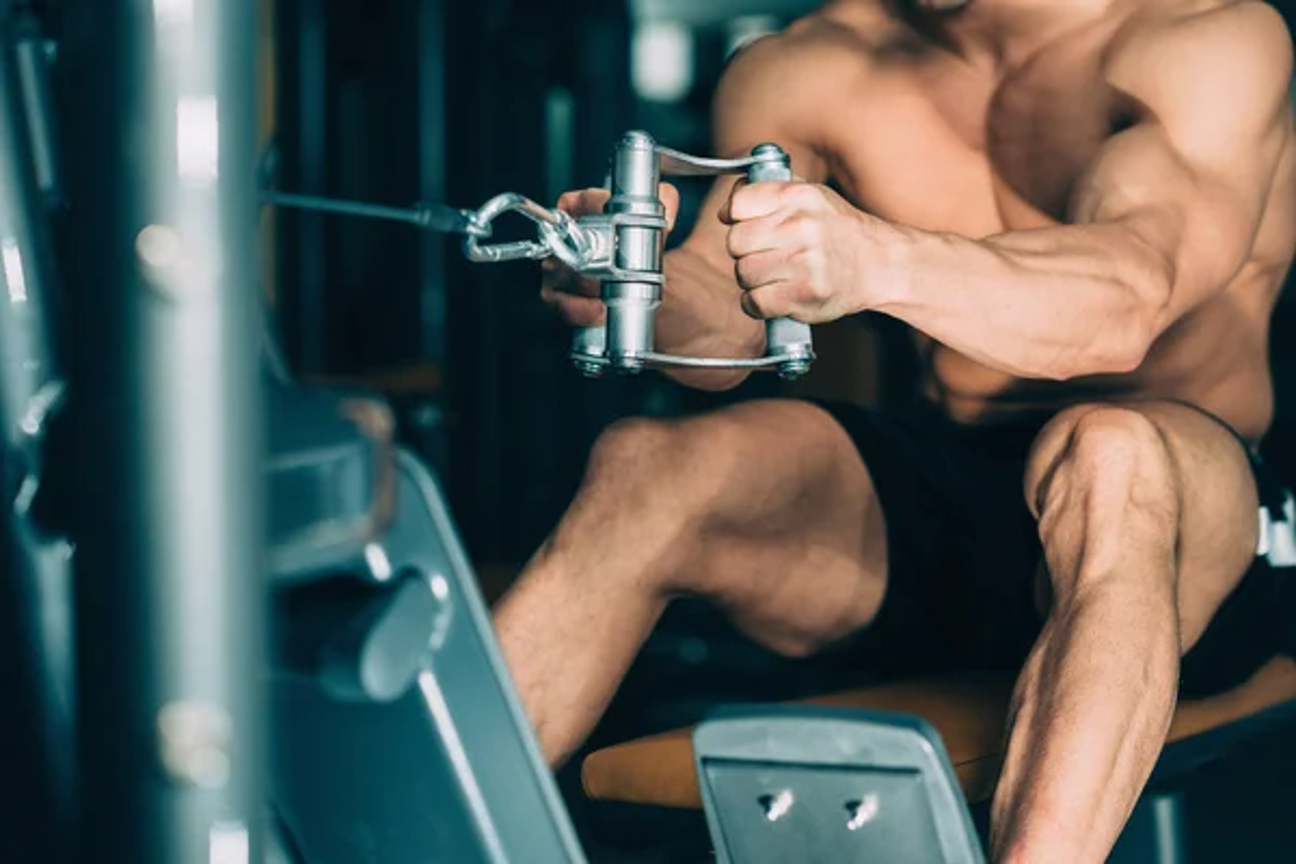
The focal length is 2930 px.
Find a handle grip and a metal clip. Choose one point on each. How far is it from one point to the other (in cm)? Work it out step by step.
Handle grip: at (783, 329), depth ~ 203.1 cm
Metal clip: at (547, 227), depth ~ 180.6 cm
Difference across the image ~ 16.5 cm
Depth difference = 203.1 - 180.6 = 22.5 cm
Total distance = sqrt(difference across the image**2 + depth difference**2) = sqrt(16.5**2 + 22.5**2) = 27.9 cm
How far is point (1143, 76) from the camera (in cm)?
253.3
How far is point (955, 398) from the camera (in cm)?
277.2
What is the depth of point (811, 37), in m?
2.799
